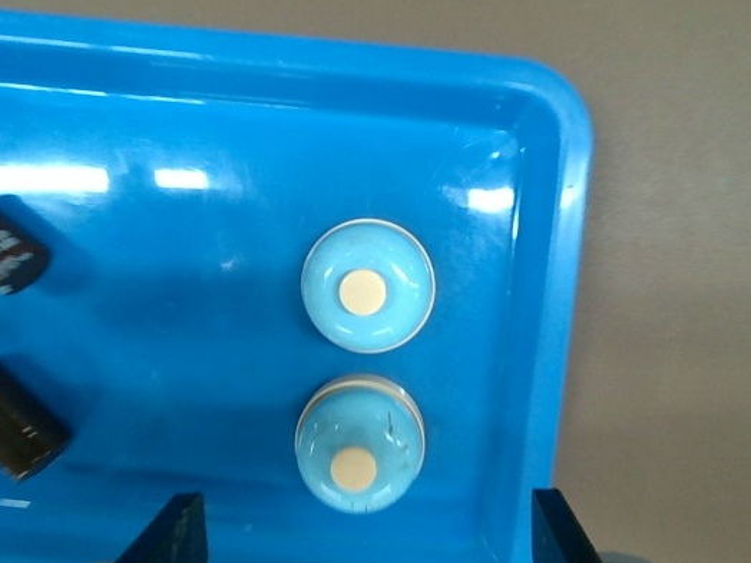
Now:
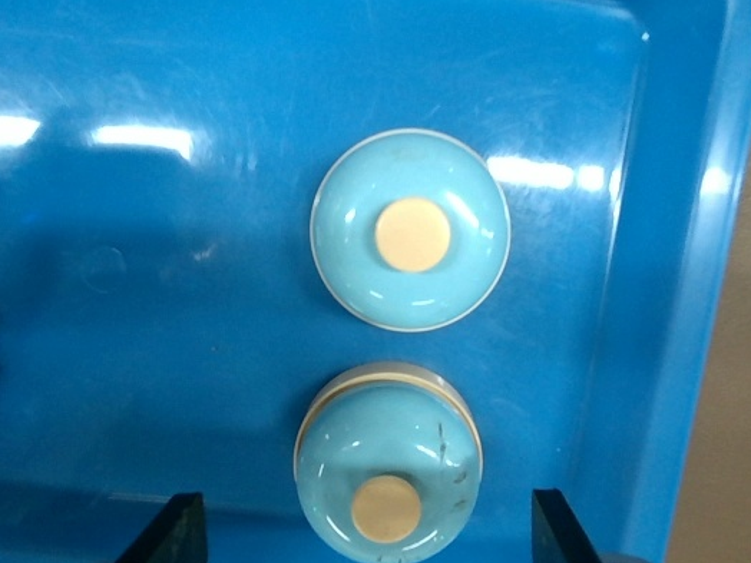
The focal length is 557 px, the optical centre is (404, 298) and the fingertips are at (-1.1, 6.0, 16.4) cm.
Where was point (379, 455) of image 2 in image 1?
[348, 435]
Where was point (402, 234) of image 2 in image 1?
[355, 292]
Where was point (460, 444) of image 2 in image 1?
[403, 426]
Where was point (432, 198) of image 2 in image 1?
[374, 268]
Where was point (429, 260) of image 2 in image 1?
[374, 307]
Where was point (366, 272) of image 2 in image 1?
[336, 315]
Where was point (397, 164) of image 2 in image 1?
[353, 246]
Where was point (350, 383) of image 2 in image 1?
[332, 388]
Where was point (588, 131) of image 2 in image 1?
[488, 209]
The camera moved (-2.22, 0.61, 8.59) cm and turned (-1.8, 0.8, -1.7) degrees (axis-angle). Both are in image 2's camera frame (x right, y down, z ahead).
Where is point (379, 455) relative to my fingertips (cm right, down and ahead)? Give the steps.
Same point in image 1: (348, 435)
Lens distortion: small
Without the rotation = (348, 435) rotated by (1.8, -0.8, 1.7) degrees = (337, 415)
Shift in x = 337 - 379 = -42 px
Pixels from centre = 337 - 404 = -67 px
Depth = (focal length · move right - pixels from centre · move ahead) / shift = (557 · (-2.22) - (-67) · 8.59) / (-42) = (-1236.54 - (-575.53)) / (-42) = -661.01 / (-42) = 15.7 cm
Right of the camera = (x - centre x) · depth / focal length = (379 - 404) · 15.7 / 557 = -0.7 cm
Down from the camera = (y - centre y) · depth / focal length = (455 - 298) · 15.7 / 557 = 4.4 cm
From the fingertips = (right, down, depth) - fingertips = (-0.7, 4.4, 15.7) - (-1.1, 6.0, 16.4) = (0.4, -1.6, -0.7) cm
Would the fingertips close on that exact spot? maybe
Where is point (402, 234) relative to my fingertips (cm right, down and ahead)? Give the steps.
Same point in image 1: (355, 292)
Lens distortion: small
Without the rotation = (355, 292) rotated by (1.8, -0.8, 1.7) degrees = (348, 273)
Shift in x = 348 - 402 = -54 px
Pixels from centre = 348 - 404 = -56 px
Depth = (focal length · move right - pixels from centre · move ahead) / shift = (557 · (-2.22) - (-56) · 8.59) / (-54) = (-1236.54 - (-481.04)) / (-54) = -755.5 / (-54) = 14.0 cm
Right of the camera = (x - centre x) · depth / focal length = (402 - 404) · 14.0 / 557 = -0.1 cm
Down from the camera = (y - centre y) · depth / focal length = (234 - 298) · 14.0 / 557 = -1.6 cm
From the fingertips = (right, down, depth) - fingertips = (-0.1, -1.6, 14.0) - (-1.1, 6.0, 16.4) = (1.0, -7.6, -2.4) cm
Would the fingertips close on that exact spot? no
